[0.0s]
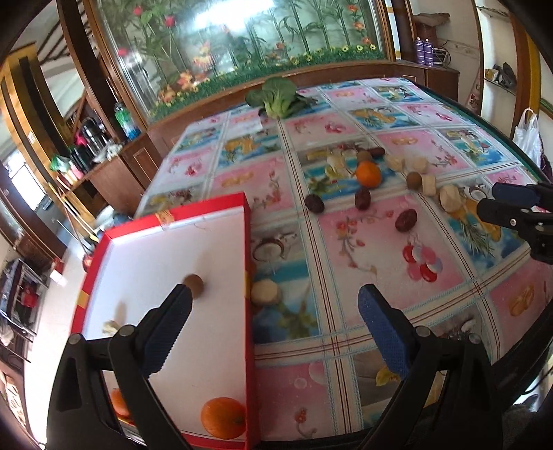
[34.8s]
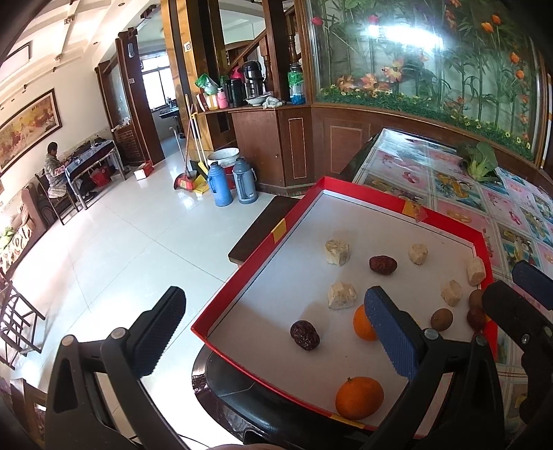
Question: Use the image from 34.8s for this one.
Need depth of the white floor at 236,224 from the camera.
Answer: 58.4 in.

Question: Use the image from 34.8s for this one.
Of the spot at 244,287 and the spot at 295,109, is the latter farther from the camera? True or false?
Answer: True.

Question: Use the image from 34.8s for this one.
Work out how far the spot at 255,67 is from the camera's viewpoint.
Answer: 51.6 in.

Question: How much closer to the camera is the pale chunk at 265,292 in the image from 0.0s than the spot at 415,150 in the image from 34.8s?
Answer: 11.2 in.

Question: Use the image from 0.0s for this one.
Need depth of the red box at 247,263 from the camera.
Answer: 7.3 in.

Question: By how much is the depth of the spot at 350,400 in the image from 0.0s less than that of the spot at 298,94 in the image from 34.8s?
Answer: 43.0 in.

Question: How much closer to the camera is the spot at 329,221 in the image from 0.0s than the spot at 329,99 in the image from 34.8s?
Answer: 38.2 in.

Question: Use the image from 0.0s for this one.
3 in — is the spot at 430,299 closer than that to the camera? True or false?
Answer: False.

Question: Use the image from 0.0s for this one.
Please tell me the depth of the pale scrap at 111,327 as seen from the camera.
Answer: 6.3 in.

